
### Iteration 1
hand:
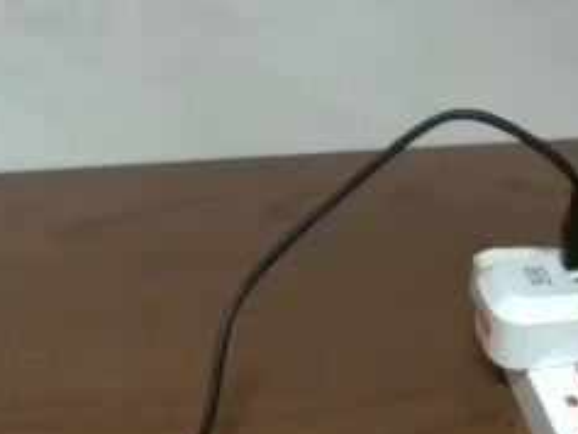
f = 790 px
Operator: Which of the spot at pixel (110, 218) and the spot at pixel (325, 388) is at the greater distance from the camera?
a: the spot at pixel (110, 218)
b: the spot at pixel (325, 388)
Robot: a
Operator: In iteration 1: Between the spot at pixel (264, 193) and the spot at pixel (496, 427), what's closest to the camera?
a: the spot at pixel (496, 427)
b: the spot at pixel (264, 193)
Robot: a

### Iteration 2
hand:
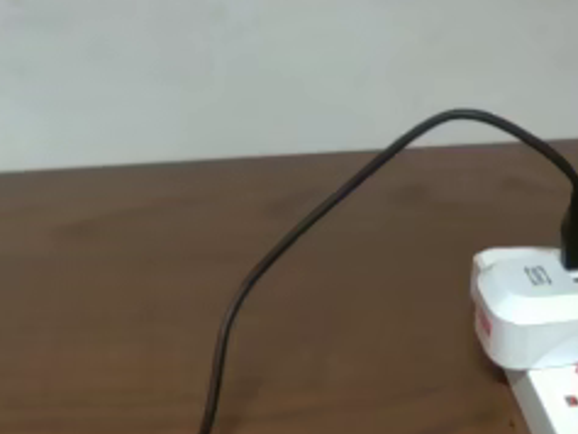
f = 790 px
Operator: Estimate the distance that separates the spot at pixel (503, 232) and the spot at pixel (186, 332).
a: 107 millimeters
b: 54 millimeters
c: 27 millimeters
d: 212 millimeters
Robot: d

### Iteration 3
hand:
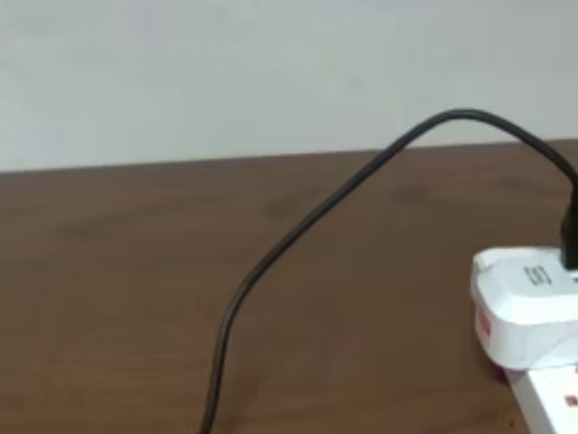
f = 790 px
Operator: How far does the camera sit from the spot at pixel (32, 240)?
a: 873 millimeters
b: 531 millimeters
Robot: b

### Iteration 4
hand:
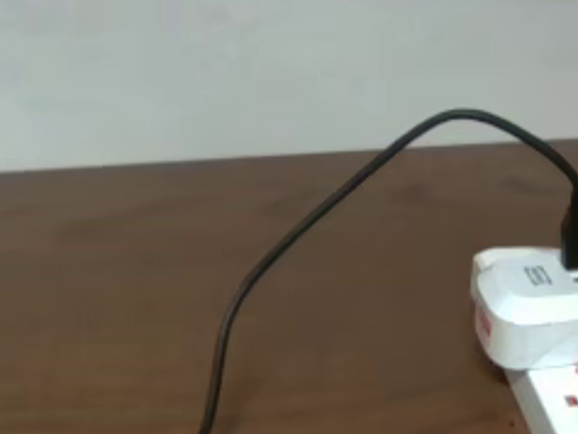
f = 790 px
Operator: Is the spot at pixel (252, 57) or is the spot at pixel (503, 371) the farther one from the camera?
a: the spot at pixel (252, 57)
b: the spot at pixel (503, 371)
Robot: a
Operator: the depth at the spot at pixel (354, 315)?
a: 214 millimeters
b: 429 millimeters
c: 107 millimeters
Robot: b

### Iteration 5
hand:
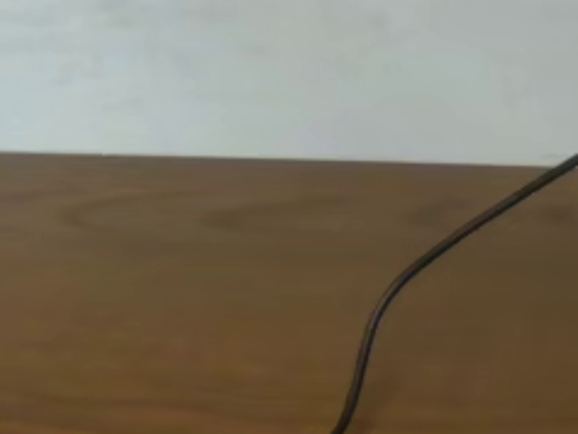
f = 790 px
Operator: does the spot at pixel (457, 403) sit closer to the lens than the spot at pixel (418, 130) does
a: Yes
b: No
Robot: a
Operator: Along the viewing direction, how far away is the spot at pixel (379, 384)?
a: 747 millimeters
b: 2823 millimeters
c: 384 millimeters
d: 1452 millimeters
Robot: c
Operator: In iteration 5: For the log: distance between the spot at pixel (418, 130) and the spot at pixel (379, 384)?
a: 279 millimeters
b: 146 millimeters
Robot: a
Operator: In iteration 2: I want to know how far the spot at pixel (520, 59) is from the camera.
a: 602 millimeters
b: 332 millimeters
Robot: a
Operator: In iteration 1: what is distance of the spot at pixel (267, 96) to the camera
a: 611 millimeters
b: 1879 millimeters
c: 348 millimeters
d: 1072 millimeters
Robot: a
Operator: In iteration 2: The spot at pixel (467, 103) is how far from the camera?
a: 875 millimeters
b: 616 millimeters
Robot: b
